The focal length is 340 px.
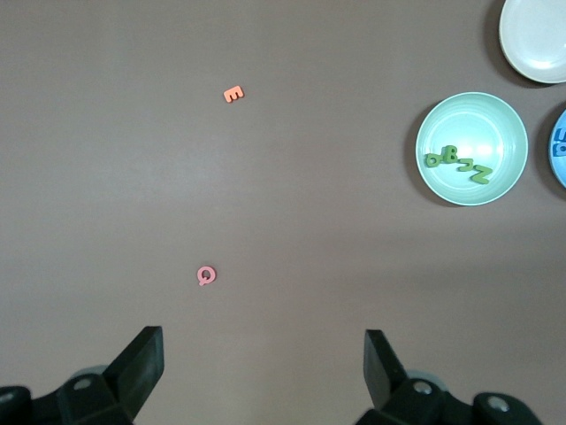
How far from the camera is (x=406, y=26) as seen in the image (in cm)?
61.3

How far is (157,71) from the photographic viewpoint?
62.1 centimetres

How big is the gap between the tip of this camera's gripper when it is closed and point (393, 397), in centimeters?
7.5

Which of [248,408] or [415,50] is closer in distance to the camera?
[415,50]

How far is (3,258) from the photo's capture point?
0.644 metres

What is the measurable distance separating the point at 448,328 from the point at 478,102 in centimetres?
41.9

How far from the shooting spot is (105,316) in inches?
25.61

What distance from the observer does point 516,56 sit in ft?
1.979

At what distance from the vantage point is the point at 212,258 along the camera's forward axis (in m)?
0.642

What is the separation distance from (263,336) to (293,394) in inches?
5.02

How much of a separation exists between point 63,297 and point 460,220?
0.763m

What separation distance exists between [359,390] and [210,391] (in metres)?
0.286

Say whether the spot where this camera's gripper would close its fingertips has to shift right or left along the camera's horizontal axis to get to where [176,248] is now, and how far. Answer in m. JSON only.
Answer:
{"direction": "left", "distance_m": 0.194}

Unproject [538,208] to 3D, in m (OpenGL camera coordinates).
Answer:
(0.469, 0.014, -0.631)

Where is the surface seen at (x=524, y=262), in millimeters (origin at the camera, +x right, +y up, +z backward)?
(448, -87, -637)

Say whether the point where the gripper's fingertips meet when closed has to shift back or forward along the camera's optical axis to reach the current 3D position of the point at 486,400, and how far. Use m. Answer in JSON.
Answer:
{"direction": "back", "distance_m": 0.066}

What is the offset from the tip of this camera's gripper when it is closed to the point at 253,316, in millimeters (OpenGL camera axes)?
(-51, -127, -484)

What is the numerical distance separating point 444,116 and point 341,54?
21.6 centimetres

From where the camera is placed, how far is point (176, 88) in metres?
0.623

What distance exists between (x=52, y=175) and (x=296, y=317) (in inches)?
20.80

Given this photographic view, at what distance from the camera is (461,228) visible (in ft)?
2.080

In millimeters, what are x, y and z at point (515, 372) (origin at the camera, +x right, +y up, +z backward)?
(439, -298, -650)

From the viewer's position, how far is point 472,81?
2.028ft

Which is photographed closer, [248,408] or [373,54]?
[373,54]
